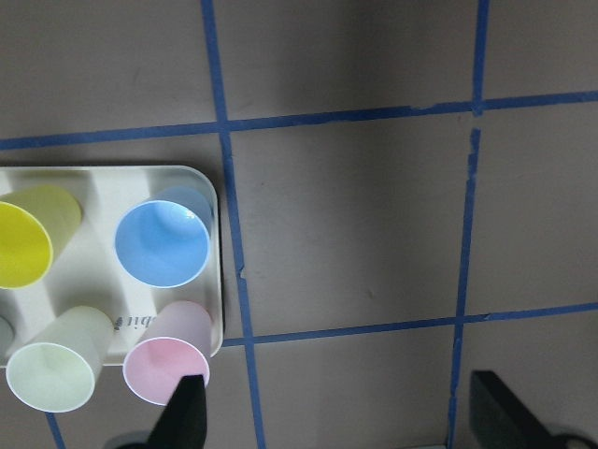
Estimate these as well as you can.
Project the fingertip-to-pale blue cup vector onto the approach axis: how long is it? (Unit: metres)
0.260 metres.
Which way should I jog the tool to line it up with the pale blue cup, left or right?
Left.
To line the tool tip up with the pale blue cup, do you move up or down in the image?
Up.
